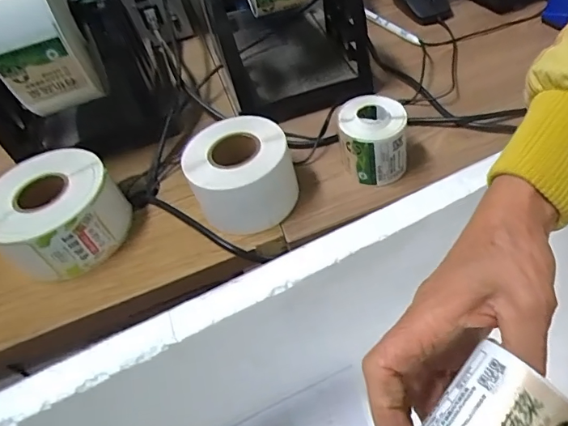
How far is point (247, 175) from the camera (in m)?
0.38
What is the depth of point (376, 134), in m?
0.40
